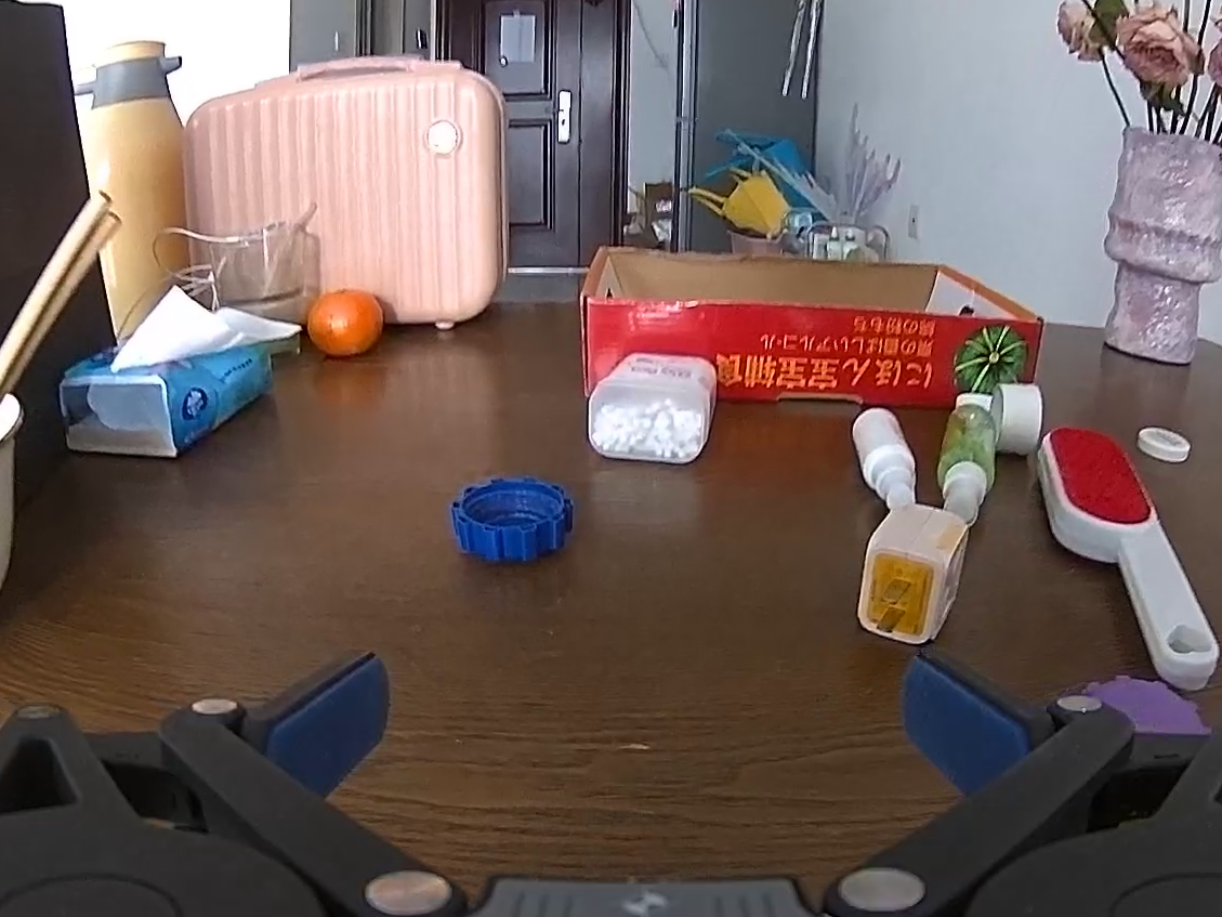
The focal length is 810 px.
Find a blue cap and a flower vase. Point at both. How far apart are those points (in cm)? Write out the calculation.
Blue cap: at (504, 521), depth ~ 37.0 cm
Flower vase: at (1172, 179), depth ~ 64.6 cm
Difference across the image ~ 66.0 cm
Depth difference = 64.6 - 37.0 = 27.6 cm
Total distance = sqrt(difference across the image**2 + depth difference**2) = sqrt(66.0**2 + 27.6**2) = 71.5 cm
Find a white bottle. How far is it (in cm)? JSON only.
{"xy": [890, 467], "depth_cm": 40.5}
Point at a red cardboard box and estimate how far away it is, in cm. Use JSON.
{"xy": [878, 335], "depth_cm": 52.5}
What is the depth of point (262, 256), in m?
0.612
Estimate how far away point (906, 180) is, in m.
2.065
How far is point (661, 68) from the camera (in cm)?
444.1
